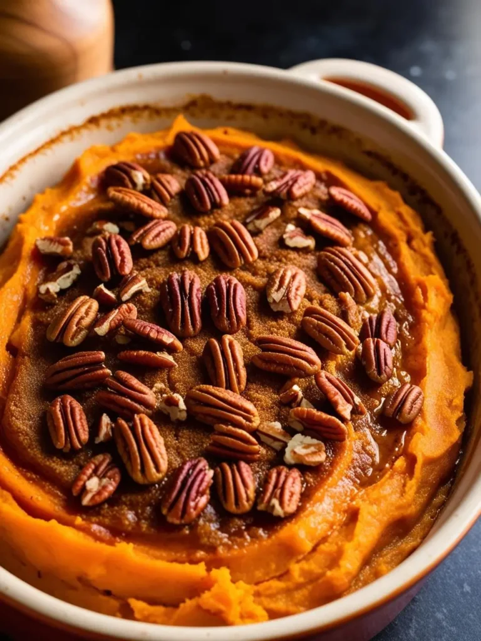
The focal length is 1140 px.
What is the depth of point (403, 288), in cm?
51.6
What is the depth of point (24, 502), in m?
0.45
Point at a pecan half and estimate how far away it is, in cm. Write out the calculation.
Pixel: (221, 407)
Endpoints: (185, 396), (258, 420)
Span in pixels = √((258 − 185)² + (420 − 396)²) = 77 px
Real span ≈ 3.1 cm
Distance = focal length × real span / span in pixels = 1140 × 3.1 / 77 = 45.9 cm
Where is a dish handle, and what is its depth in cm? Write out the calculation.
Pixel: (379, 91)
Endpoints: (302, 62), (441, 121)
Span in pixels = √((441 − 302)² + (121 − 62)²) = 151 px
Real span ≈ 7.6 cm
Distance = focal length × real span / span in pixels = 1140 × 7.6 / 151 = 57.4 cm
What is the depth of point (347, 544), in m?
0.44
